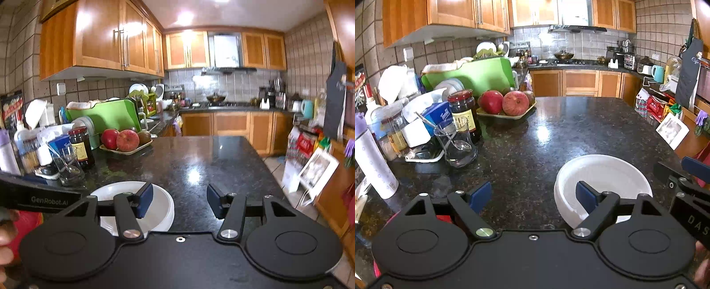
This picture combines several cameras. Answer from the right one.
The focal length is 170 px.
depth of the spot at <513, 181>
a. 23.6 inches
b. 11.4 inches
b
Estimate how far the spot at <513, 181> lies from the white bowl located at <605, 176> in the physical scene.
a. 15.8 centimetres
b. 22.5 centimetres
a
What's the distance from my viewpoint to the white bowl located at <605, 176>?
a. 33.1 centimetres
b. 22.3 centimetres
b
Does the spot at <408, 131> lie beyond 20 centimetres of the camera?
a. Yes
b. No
a
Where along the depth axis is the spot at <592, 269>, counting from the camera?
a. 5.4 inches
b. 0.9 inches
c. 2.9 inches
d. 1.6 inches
d
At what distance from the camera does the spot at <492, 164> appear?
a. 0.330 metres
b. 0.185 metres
a
